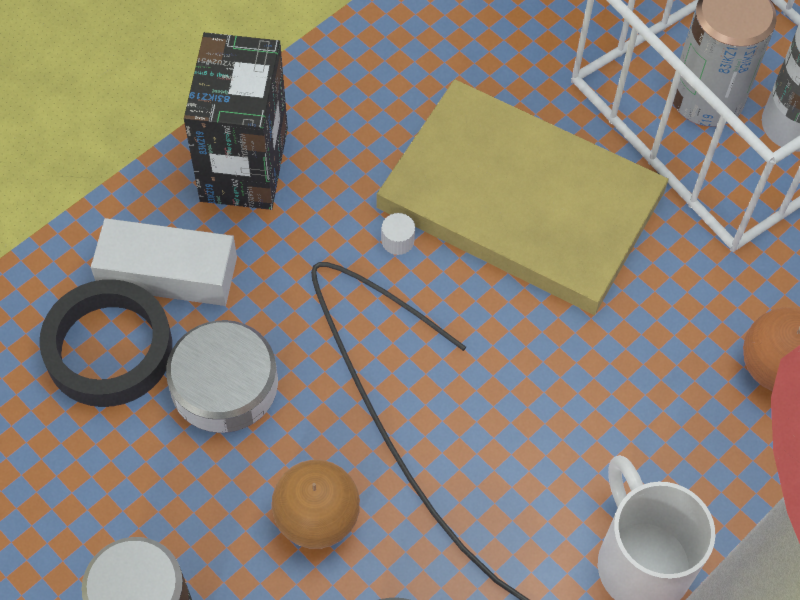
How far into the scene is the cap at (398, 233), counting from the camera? I'd say 120.2 cm.
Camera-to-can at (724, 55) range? Maybe 119.3 cm.
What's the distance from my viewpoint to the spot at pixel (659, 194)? 122.3 cm from the camera.
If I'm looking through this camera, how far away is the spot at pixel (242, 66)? Approximately 115.3 cm.
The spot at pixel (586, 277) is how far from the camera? The camera is 118.4 cm from the spot at pixel (586, 277).
